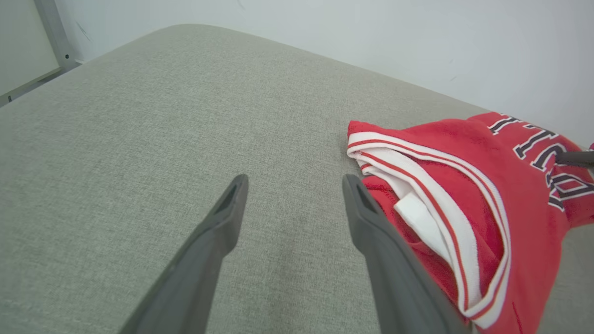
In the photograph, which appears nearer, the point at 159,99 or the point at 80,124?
the point at 80,124

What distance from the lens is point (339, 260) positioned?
6.51 inches

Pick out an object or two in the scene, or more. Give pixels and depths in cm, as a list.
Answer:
- white tag [417, 217]: 16.9 cm

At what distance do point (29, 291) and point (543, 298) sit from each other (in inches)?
12.65

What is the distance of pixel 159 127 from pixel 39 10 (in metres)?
0.719

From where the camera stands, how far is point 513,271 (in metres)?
0.157

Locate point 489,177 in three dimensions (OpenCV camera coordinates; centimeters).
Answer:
(15.3, 0.9, 18.9)

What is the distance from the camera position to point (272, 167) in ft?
0.648

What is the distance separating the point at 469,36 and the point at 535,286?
1.946 ft

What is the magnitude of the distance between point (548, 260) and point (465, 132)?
0.115 meters

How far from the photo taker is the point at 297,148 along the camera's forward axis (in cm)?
21.5

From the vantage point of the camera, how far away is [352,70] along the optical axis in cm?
37.9

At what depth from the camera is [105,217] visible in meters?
0.150

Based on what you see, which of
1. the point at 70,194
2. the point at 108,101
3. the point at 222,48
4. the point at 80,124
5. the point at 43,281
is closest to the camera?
the point at 43,281

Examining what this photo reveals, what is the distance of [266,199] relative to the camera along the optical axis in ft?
0.588

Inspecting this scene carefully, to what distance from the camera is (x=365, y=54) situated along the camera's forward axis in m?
0.590

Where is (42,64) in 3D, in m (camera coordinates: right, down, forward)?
(-0.695, -0.280, 0.579)

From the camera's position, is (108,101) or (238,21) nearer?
(108,101)
